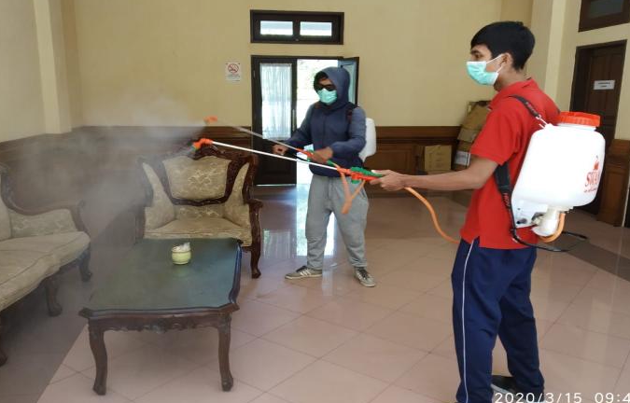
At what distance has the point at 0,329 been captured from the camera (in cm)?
233

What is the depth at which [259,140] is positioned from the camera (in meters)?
7.21

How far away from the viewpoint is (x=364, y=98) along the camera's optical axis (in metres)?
7.39

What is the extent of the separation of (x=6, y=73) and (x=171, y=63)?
119 inches

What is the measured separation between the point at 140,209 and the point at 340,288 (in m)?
1.57

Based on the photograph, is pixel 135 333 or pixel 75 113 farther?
pixel 75 113

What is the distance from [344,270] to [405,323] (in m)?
0.94

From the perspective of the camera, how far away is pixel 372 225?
5183mm

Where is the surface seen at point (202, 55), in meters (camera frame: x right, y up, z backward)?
(-1.65, 2.13, -6.92)

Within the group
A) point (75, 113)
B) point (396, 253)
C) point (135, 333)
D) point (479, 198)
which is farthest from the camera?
point (75, 113)

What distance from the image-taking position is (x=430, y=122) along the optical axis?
7.66 meters

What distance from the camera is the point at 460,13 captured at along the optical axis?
24.0 ft

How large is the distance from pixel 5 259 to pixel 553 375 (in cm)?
290

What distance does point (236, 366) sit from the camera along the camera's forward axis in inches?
95.3

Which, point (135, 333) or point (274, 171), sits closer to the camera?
point (135, 333)

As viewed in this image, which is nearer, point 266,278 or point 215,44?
point 266,278

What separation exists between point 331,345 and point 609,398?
1340 millimetres

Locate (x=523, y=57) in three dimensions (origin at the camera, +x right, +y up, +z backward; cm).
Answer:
(76, 52, -173)

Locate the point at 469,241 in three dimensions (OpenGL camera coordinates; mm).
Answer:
(583, -149, -1795)

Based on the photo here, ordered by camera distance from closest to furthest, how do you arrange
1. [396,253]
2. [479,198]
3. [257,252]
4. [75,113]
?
[479,198] < [257,252] < [396,253] < [75,113]

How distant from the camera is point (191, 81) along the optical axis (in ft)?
22.9

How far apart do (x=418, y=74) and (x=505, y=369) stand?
582 cm

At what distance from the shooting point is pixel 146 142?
689 cm
